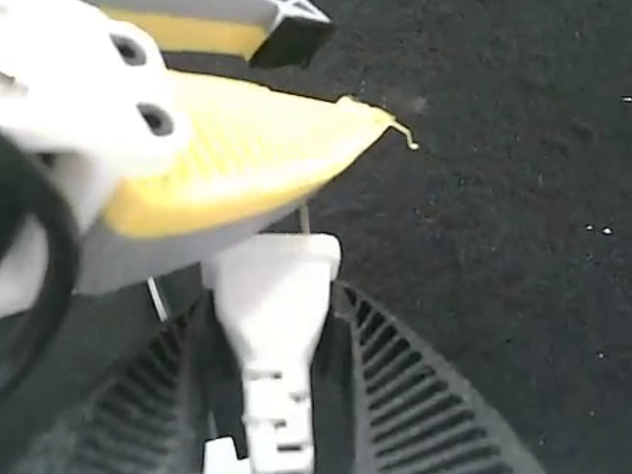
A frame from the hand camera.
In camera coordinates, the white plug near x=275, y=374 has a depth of 11.3 cm.
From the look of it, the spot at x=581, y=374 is 21.4 cm from the camera.
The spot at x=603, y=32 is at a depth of 27.2 cm.
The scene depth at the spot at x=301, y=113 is 10.7 cm.
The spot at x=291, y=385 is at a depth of 11.1 cm.
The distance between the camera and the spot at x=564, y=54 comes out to 26.4 cm.
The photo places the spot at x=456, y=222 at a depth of 22.8 cm.
